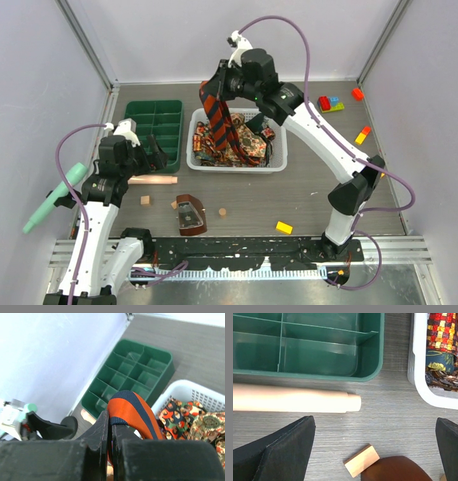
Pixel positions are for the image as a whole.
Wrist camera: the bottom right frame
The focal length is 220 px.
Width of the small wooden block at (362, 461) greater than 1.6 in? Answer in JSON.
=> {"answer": false}
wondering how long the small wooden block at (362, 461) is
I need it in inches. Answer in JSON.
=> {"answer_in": 2.0}
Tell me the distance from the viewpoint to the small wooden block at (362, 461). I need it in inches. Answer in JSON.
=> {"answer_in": 13.1}
